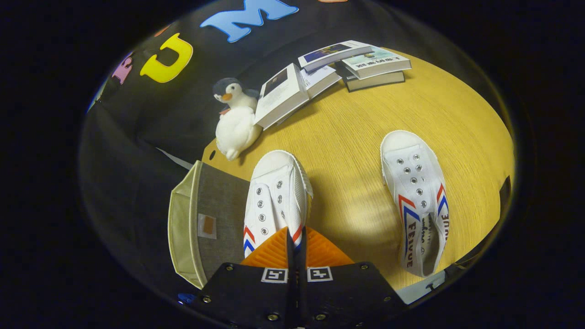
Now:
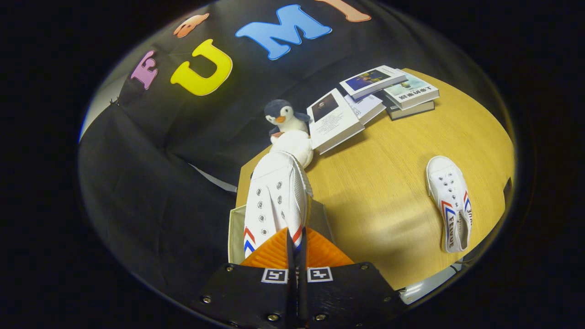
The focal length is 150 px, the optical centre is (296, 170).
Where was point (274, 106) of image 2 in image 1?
[221, 84]
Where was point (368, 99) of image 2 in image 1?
[321, 70]
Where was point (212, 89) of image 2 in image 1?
[174, 76]
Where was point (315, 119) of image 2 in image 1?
[265, 94]
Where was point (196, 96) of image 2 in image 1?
[159, 84]
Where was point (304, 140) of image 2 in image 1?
[247, 116]
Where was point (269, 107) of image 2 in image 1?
[216, 85]
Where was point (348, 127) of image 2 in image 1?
[288, 98]
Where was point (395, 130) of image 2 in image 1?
[350, 102]
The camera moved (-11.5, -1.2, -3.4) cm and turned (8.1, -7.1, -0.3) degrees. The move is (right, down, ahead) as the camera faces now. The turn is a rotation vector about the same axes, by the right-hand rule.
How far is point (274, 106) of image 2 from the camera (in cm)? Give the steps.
Match in image 1: (221, 84)
Lens distortion: too large to triangulate
Depth by eye ≈ 46.0 cm
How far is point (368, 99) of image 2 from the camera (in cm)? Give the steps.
Match in image 1: (321, 70)
Lens distortion: too large to triangulate
Depth by eye ≈ 39.6 cm
